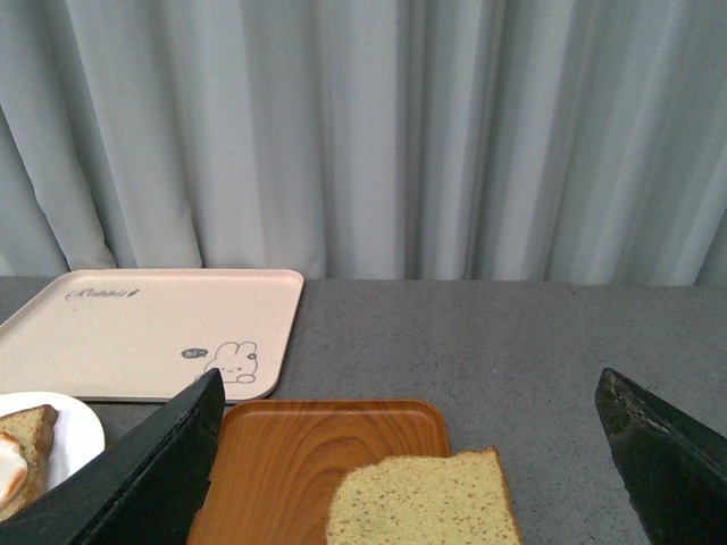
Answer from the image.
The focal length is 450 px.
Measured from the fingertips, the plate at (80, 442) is 41.3 cm away.
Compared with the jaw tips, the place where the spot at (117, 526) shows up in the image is lower.
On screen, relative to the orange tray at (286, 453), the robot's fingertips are higher.
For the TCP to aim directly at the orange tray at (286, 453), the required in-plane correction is 8.0 cm left and 28.0 cm down.
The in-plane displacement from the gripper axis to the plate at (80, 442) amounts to 26.0 cm left and 25.5 cm down.
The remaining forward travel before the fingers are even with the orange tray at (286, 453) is 20.4 cm.
